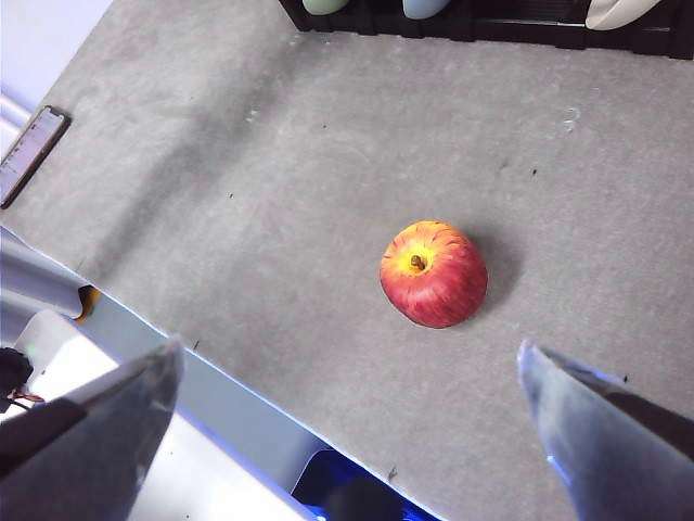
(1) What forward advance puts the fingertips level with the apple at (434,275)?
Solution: ~0.176 meters
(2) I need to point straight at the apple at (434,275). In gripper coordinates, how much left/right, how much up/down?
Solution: 0.052 meters to the right, 0.052 meters down
